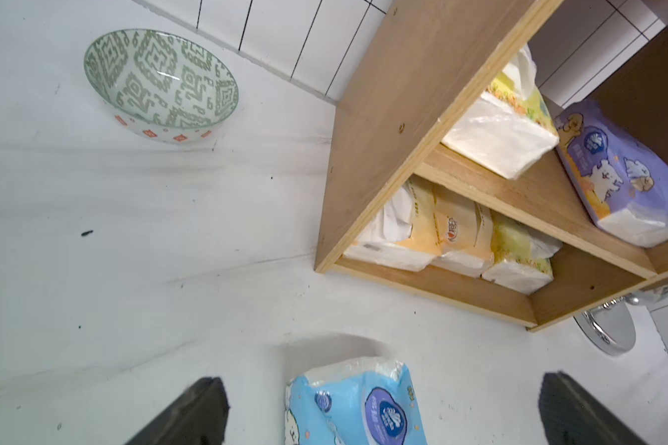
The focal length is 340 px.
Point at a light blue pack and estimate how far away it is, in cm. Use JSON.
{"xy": [355, 442], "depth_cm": 23.6}
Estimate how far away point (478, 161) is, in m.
0.265
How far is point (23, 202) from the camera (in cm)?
24.5
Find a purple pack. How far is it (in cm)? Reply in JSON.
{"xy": [634, 198], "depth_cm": 29.8}
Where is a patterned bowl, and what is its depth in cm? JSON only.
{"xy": [159, 79], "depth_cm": 34.1}
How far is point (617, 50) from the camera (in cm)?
48.0
